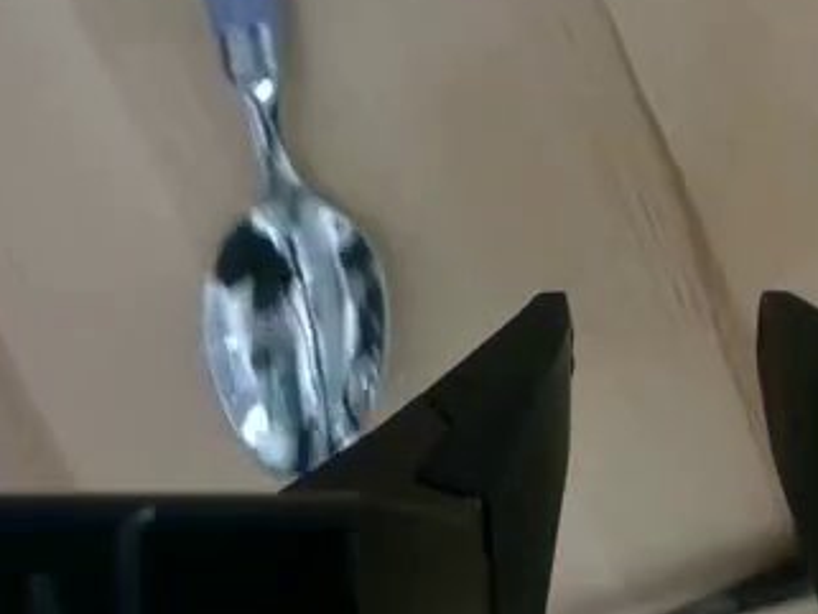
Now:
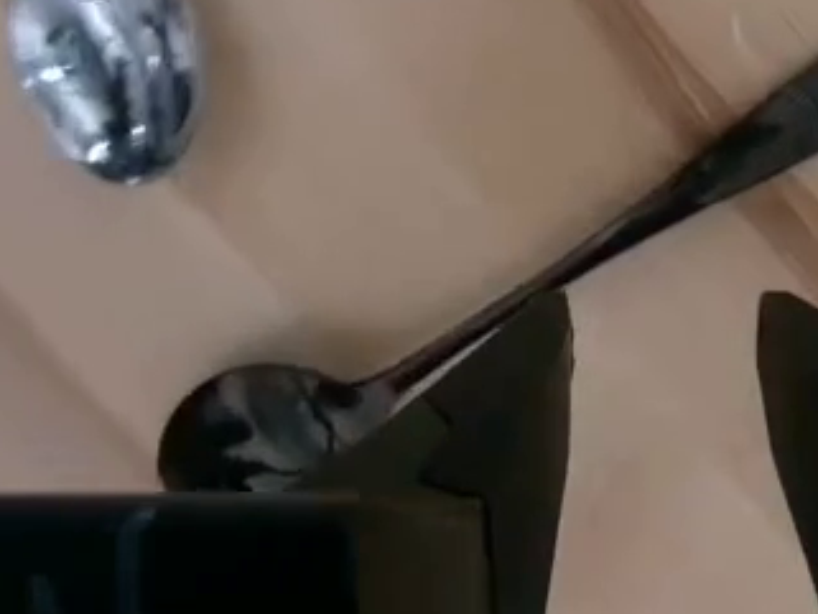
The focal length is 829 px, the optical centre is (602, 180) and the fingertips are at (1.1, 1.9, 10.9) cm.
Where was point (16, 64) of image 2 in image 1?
[203, 329]
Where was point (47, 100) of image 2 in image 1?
[230, 378]
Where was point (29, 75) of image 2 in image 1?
[213, 340]
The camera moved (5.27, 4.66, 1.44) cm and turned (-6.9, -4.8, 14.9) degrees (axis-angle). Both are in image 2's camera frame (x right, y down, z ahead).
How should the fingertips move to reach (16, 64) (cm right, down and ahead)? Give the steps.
Same point in image 1: (203, 329)
Lens distortion: small
Corrected for the turn = (203, 329) rotated by (6.9, 4.8, -14.9) degrees = (328, 309)
Disparity in x = 328 - 16 = 312 px
Pixels from centre = 328 - 602 = -274 px
Depth = (focal length * move right - pixels from centre * move ahead) / disparity = (829 * 5.27 - (-274) * 1.44) / 312 = (4368.83 - (-394.56)) / 312 = 4763.39 / 312 = 15.3 cm
Right of the camera ≈ -11.0 cm
Down from the camera ≈ -2.2 cm
From the fingertips = (right, down, depth) - fingertips = (-11.0, -2.2, 15.3) - (1.1, 1.9, 10.9) = (-12.1, -4.1, 4.4) cm
Between the fingers? no
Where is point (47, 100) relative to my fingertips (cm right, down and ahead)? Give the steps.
Same point in image 1: (230, 378)
Lens distortion: small
Corrected for the turn = (230, 378) rotated by (6.9, 4.8, -14.9) degrees = (365, 346)
Disparity in x = 365 - 47 = 318 px
Pixels from centre = 365 - 602 = -237 px
Depth = (focal length * move right - pixels from centre * move ahead) / disparity = (829 * 5.27 - (-237) * 1.44) / 318 = (4368.83 - (-341.28)) / 318 = 4710.11 / 318 = 14.8 cm
Right of the camera = (x - centre x) * depth / focal length = (47 - 602) * 14.8 / 829 = -9.9 cm
Down from the camera = (y - centre y) * depth / focal length = (100 - 180) * 14.8 / 829 = -1.4 cm
From the fingertips = (right, down, depth) - fingertips = (-9.9, -1.4, 14.8) - (1.1, 1.9, 10.9) = (-11.0, -3.3, 3.9) cm
Between the fingers? no
